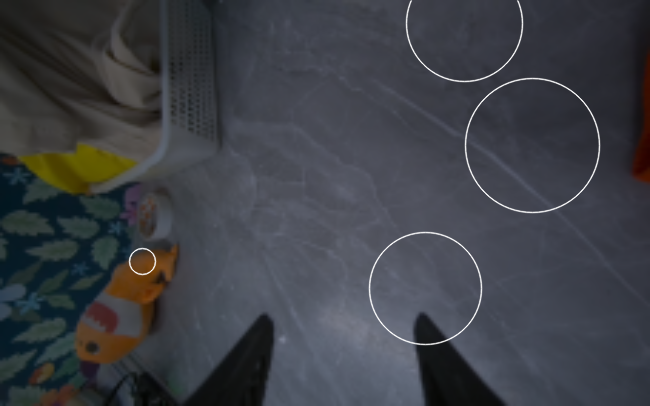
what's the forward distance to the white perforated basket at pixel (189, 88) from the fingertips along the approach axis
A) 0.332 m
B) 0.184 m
A

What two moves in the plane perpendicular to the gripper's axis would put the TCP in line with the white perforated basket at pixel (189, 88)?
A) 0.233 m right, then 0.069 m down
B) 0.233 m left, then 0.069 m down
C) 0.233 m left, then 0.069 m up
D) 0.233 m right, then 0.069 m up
C

